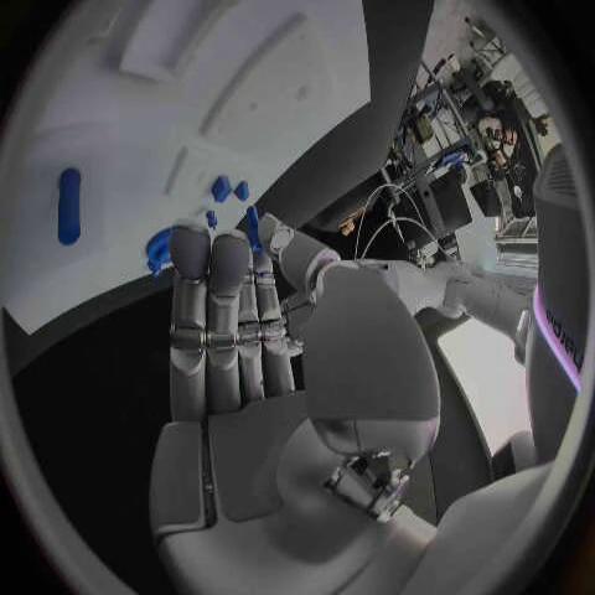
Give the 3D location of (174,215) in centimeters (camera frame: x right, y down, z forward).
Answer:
(-14.8, -8.2, 16.6)

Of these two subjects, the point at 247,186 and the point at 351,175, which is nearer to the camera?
the point at 247,186

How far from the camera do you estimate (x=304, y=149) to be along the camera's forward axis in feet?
0.70

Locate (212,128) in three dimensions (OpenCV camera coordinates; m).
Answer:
(-0.069, -0.116, 0.105)

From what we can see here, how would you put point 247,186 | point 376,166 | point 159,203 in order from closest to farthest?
point 159,203 < point 247,186 < point 376,166

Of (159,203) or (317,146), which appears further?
(317,146)

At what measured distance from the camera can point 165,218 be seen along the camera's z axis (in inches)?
6.29

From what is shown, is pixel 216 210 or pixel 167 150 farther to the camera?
pixel 216 210

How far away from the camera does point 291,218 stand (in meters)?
0.53

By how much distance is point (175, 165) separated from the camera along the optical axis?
112mm

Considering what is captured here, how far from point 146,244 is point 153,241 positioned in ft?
0.03

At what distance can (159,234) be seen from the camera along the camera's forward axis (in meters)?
0.17

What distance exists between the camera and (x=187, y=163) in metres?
0.12

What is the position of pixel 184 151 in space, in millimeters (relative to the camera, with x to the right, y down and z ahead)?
(-97, -103, 107)

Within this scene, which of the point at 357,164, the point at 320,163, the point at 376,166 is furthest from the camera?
the point at 376,166

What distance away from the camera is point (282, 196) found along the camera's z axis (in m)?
0.34

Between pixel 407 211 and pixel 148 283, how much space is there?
1442 mm

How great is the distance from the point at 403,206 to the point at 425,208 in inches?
8.27

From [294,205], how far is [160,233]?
1.116ft

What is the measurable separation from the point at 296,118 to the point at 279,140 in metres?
0.03

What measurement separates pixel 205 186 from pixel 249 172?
2.48 inches

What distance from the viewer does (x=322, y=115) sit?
0.16 meters

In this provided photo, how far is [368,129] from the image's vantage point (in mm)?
230
